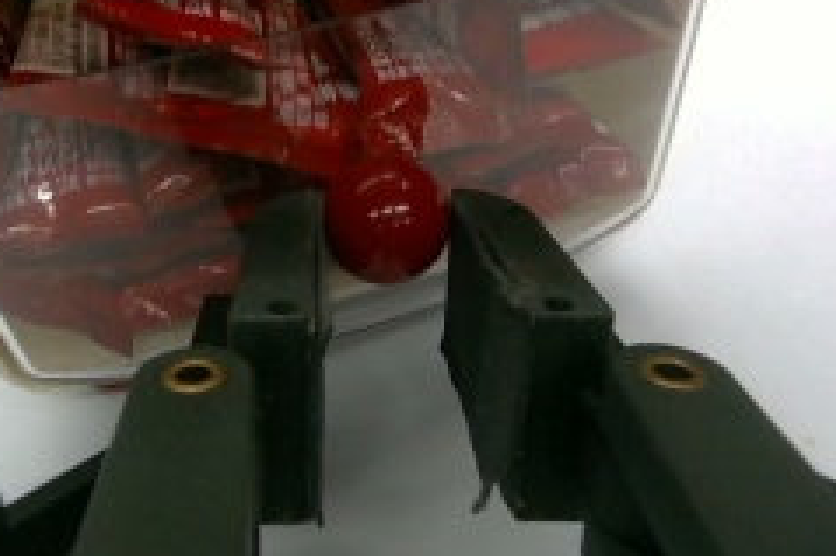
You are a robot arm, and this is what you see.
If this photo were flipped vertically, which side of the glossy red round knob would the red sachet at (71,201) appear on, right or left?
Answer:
Left
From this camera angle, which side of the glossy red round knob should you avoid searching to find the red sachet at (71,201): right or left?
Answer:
Right
